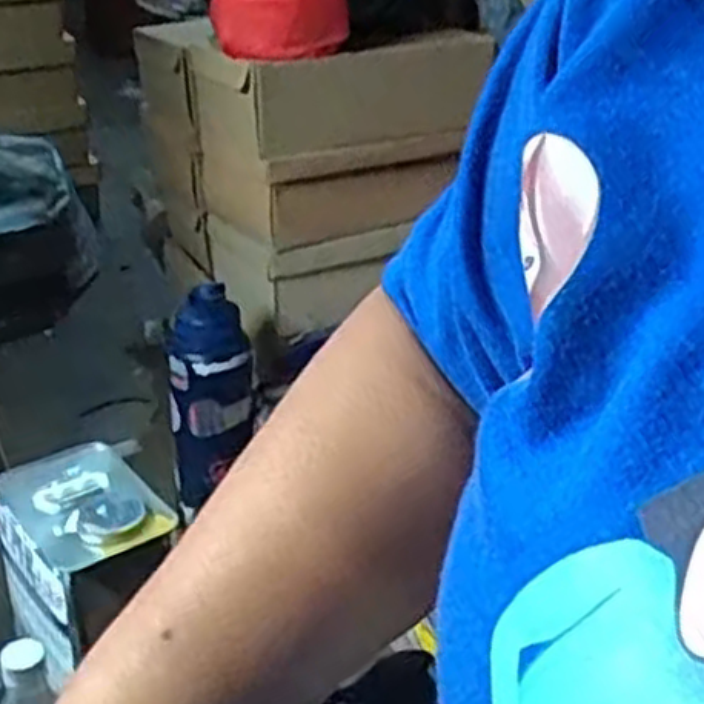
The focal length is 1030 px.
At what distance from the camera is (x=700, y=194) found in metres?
0.189

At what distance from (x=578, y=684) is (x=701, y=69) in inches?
4.53

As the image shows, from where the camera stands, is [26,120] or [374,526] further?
[26,120]

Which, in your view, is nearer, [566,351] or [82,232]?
[566,351]

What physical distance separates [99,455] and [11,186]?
2.706ft

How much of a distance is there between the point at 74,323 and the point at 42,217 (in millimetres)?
181

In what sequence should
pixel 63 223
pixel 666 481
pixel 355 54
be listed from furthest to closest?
pixel 63 223 → pixel 355 54 → pixel 666 481

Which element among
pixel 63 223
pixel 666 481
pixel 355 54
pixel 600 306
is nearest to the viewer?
pixel 666 481

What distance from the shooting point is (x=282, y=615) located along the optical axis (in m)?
0.316

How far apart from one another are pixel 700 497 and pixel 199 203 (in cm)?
114.5

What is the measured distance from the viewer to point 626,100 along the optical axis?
20.1 centimetres

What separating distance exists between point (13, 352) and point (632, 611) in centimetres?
147.3

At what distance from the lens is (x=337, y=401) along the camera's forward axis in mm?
340

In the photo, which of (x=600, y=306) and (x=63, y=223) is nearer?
(x=600, y=306)

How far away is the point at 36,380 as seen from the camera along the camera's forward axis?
1.461 m

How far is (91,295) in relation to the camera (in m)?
1.685

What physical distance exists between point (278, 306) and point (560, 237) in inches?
38.28

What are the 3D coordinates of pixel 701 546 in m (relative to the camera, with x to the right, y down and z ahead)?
(0.055, 0.030, 0.161)

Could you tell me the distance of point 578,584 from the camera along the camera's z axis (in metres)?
0.170

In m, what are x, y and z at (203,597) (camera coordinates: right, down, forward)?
(-0.045, 0.074, 0.316)

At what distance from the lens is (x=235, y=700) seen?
0.311 meters

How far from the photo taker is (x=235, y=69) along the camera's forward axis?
1.058 meters

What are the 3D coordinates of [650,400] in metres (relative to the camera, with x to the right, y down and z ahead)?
(0.052, 0.008, 0.177)
